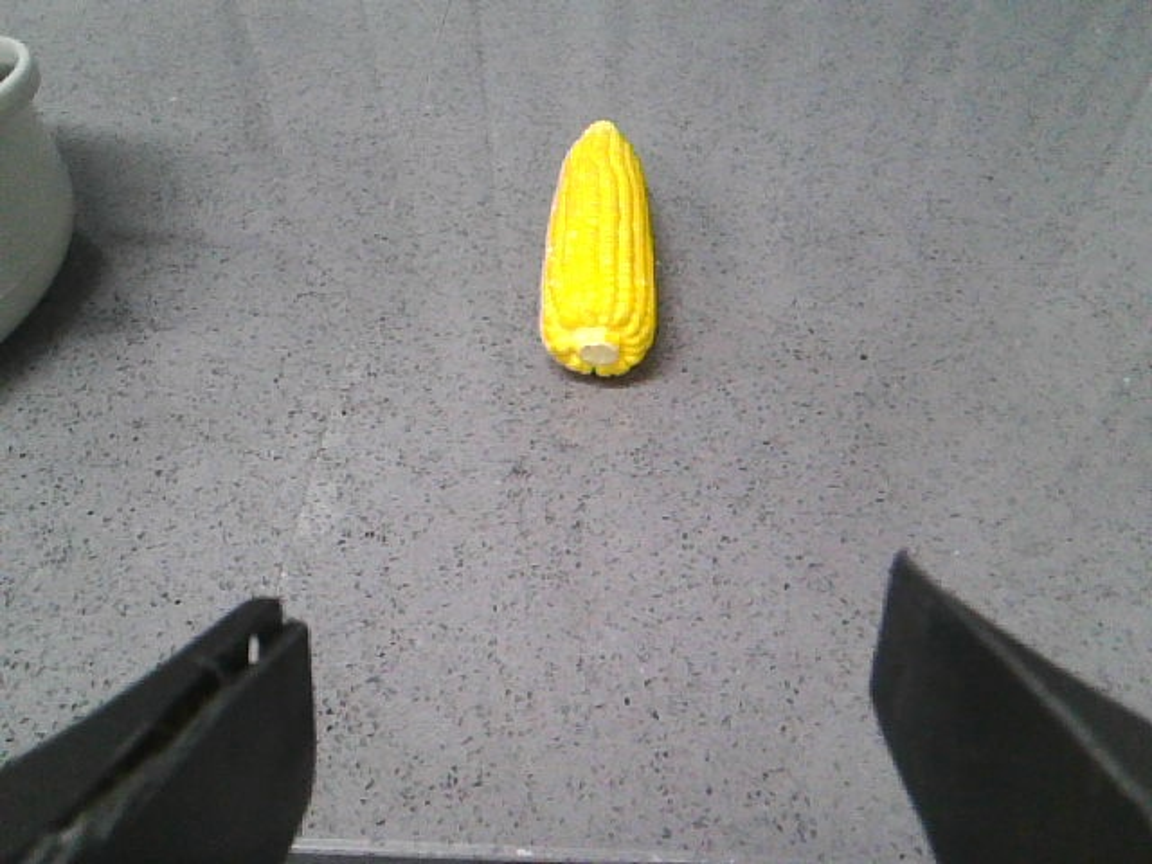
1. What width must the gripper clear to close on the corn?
4.8 centimetres.
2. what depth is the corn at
37.8 centimetres.
